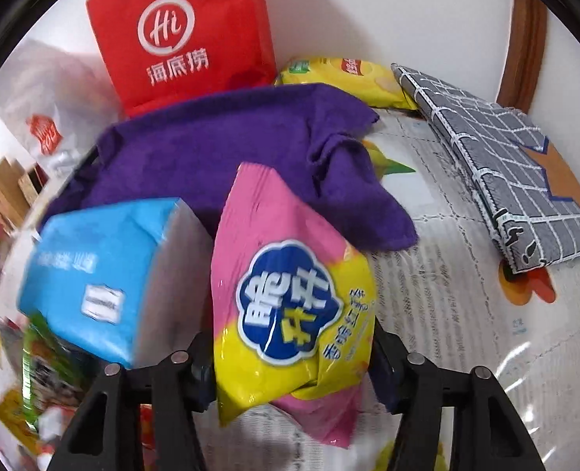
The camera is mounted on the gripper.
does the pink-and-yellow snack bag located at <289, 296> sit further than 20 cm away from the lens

No.

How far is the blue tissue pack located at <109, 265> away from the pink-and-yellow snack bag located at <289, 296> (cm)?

8.6 cm.

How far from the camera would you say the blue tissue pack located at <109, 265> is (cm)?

8.8 cm.

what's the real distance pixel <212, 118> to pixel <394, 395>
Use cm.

31.9 cm.

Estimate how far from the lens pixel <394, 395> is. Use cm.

5.8 cm.

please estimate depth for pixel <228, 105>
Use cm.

26.3 cm.

